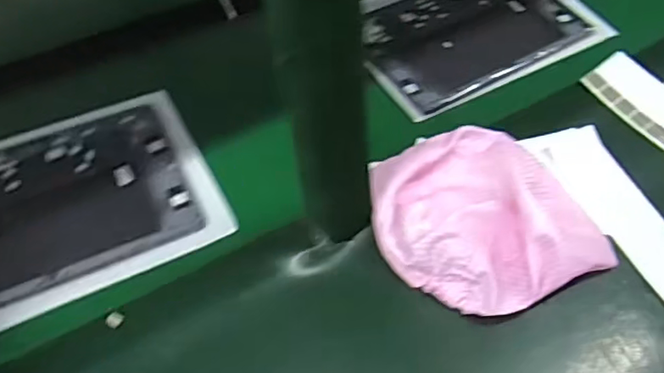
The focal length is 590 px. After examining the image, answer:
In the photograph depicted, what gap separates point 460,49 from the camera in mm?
700

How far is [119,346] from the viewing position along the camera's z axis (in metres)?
0.485

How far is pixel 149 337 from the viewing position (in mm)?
486

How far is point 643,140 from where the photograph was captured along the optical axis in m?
0.581

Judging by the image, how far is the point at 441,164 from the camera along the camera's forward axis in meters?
0.558

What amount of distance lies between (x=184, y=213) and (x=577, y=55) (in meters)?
0.458

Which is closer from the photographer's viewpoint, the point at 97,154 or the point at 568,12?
the point at 97,154

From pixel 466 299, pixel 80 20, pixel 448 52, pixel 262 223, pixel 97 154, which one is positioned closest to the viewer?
pixel 466 299

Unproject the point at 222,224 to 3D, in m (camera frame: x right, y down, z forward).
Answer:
(-0.094, 0.036, 0.561)

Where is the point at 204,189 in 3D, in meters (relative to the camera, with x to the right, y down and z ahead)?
(-0.114, 0.005, 0.587)

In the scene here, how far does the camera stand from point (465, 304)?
47.7 centimetres

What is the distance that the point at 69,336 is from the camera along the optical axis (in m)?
0.498

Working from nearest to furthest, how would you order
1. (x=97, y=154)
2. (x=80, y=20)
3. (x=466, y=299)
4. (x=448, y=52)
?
(x=466, y=299) → (x=97, y=154) → (x=448, y=52) → (x=80, y=20)

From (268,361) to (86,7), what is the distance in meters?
0.776

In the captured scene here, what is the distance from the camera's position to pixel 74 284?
52.9 cm

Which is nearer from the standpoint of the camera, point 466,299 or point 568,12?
point 466,299

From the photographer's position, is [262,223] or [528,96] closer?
[262,223]

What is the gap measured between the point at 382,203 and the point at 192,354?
0.636ft

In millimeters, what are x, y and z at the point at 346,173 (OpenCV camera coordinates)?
(14, -9, 470)

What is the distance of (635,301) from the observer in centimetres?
46.9

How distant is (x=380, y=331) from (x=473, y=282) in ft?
0.289

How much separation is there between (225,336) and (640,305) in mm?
347

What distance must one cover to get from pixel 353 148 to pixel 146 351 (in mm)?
223
